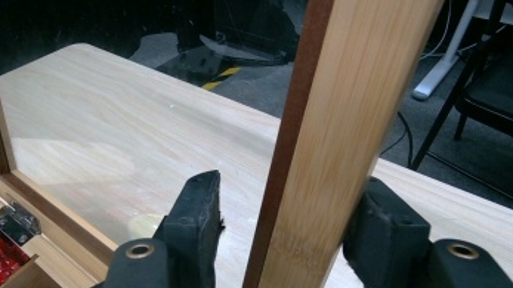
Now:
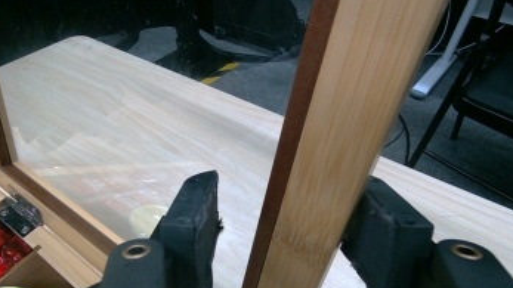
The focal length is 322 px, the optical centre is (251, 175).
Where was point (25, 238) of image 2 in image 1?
[23, 247]
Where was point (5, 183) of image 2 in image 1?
[3, 192]
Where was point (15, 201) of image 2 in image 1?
[13, 210]
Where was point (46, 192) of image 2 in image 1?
[44, 201]
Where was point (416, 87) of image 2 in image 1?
[417, 89]
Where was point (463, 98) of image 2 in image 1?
[465, 99]
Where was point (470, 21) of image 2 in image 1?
[471, 22]
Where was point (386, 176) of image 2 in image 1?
[388, 179]
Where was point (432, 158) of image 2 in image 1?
[435, 160]
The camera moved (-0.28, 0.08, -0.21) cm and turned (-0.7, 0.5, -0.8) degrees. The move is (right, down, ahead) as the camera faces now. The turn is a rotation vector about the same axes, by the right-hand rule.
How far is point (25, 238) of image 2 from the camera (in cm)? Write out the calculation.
Same point in image 1: (23, 247)
Lens distortion: small
With the camera's turn undone = (23, 247) rotated by (0.7, -0.5, 0.8) degrees = (18, 240)
Shift in x = 18 - 25 = -7 px, too small to triangulate
Depth ≈ 18.9 cm
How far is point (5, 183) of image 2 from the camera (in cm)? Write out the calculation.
Same point in image 1: (3, 192)
Lens distortion: small
With the camera's turn undone = (3, 192) rotated by (0.7, -0.5, 0.8) degrees = (-2, 185)
Shift in x = -2 - 5 = -7 px, too small to triangulate
Depth ≈ 20.8 cm
